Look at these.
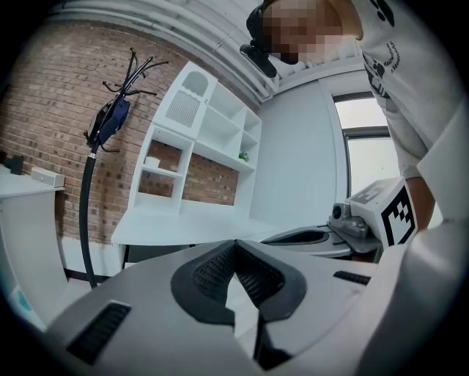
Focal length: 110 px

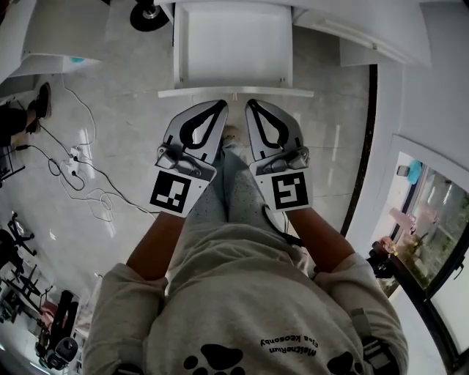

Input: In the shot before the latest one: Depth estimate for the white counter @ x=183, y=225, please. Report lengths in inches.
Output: 19.5 inches.
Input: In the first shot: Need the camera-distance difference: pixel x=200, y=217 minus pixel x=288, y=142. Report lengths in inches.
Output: -21.9 inches.
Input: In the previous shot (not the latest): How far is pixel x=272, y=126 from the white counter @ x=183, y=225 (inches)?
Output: 68.0 inches.
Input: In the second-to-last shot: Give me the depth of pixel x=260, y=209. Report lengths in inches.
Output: 55.7 inches.
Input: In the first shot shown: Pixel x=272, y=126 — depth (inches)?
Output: 60.4 inches.
